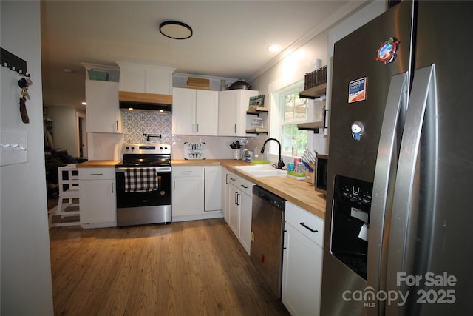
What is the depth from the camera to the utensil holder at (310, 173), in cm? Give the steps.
Edge pixels: (311, 163), (309, 183)
Real size across the view ~ 17.8 cm
Apparent size = sqrt((311 - 309)**2 + (183 - 163)**2) = 20 px
Focal length ~ 210 px
Distance from the camera = focal length * real size / apparent size = 210 * 17.8 / 20 = 186.9 cm
